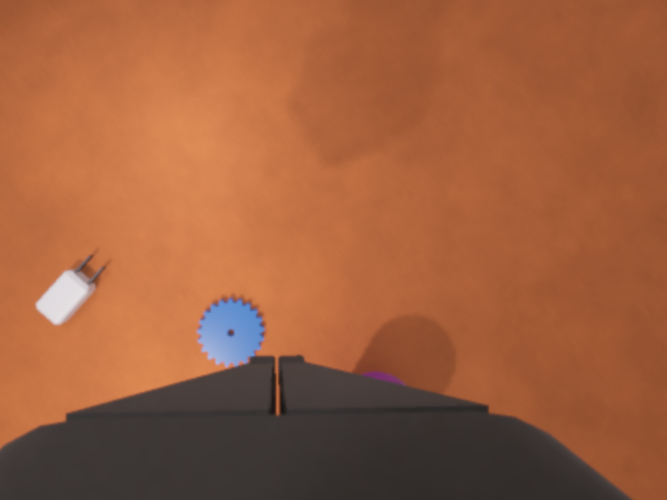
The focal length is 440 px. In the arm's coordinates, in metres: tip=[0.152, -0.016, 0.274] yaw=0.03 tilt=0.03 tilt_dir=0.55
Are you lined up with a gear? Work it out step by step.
Gear: pixel (225, 341)
Where the gripper would land: (267, 284)
Error right in the image ≈ -0.032 m
Error up in the image ≈ -0.040 m
Image right, in the arm's axes = (cos(yaw), sin(yaw)) = (cos(0.03), sin(0.03)) = (1.000, 0.030)
Image up, in the arm's axes = (-sin(yaw), cos(yaw)) = (-0.030, 1.000)
Move = error right × image right + error up × image up = -0.032 × (1.000, 0.030) + (-0.040) × (-0.030, 1.000) = (-0.031, -0.041) m
Target = tip + move = (0.152, -0.016) + (-0.031, -0.041) = (0.121, -0.057) m
Length of the move = √((-0.031)² + (-0.041)²) = 0.051 m
Lined up (within 0.02 m)? 0.051 ≥ 0.02, so no
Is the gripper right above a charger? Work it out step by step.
Charger: pixel (67, 294)
Where the gripper would land: (267, 284)
Error right in the image ≈ -0.145 m
Error up in the image ≈ -0.002 m
Image right, in the arm's axes = (cos(yaw), sin(yaw)) = (cos(0.03), sin(0.03)) = (1.000, 0.030)
Image up, in the arm's axes = (-sin(yaw), cos(yaw)) = (-0.030, 1.000)
Move = error right × image right + error up × image up = -0.145 × (1.000, 0.030) + (-0.002) × (-0.030, 1.000) = (-0.145, -0.006) m
Target = tip + move = (0.152, -0.016) + (-0.145, -0.006) = (0.007, -0.022) m
Length of the move = √((-0.145)² + (-0.006)²) = 0.145 m
Lined up (within 0.02 m)? 0.145 ≥ 0.02, so no
